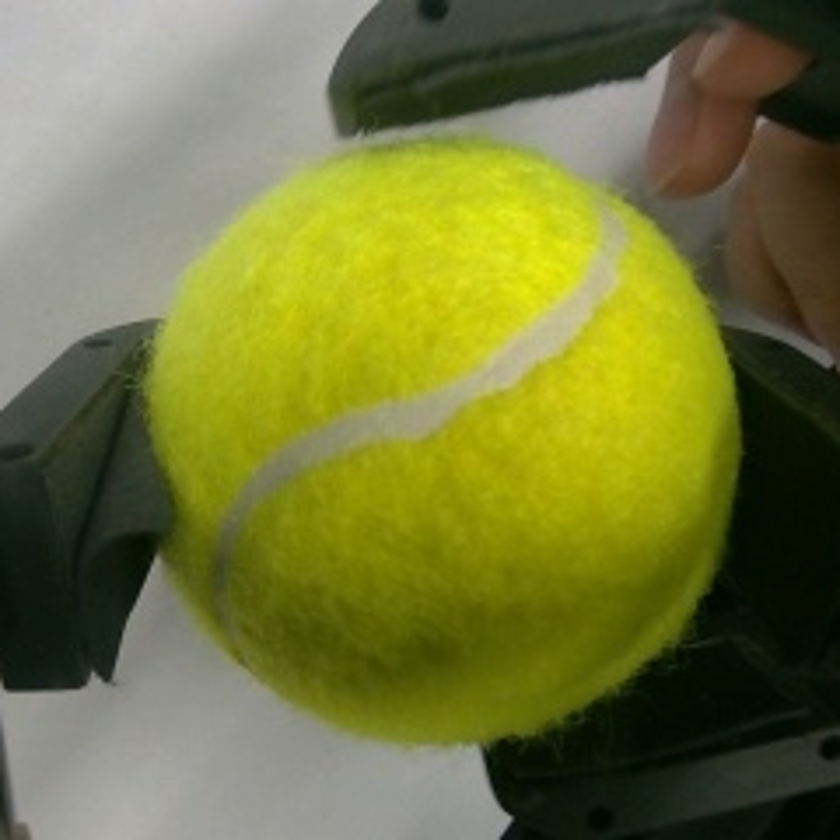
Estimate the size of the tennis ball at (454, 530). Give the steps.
True size ~ 6.9 cm
Opposite edges: (411, 146), (478, 740)
Size in the image = sqrt((478 - 411)**2 + (740 - 146)**2) = 598 px
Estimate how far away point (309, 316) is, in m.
0.078
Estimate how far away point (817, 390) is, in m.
0.089
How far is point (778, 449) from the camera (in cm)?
8.8
